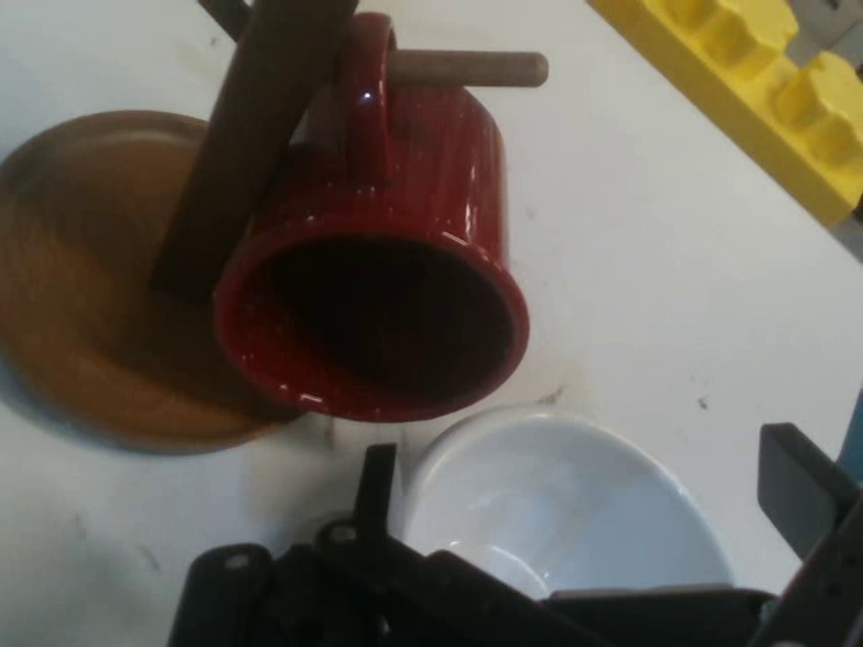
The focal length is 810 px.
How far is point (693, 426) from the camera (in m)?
0.43
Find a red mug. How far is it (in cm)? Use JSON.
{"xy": [370, 302], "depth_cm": 31.9}
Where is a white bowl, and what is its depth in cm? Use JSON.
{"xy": [531, 492], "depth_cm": 31.6}
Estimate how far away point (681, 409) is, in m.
0.43
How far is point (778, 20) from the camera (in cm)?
87.1
